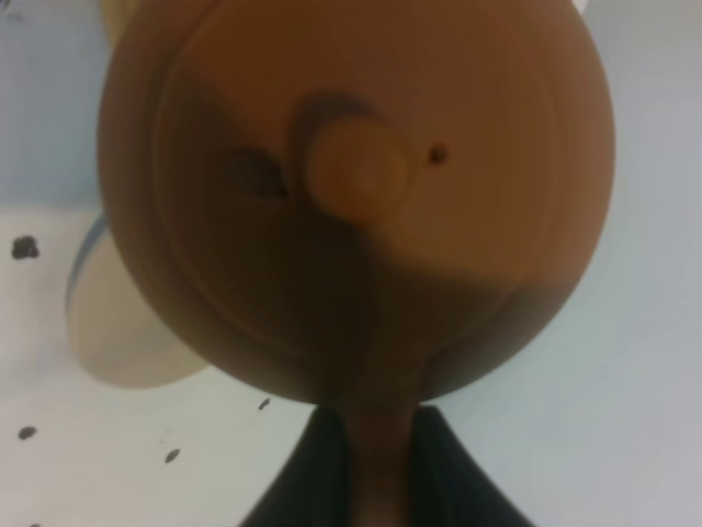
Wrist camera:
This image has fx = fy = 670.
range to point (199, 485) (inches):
15
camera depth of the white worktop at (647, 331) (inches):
19
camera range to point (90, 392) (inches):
11
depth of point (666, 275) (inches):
18
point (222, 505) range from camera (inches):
17
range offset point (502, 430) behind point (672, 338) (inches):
3
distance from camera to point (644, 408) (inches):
20
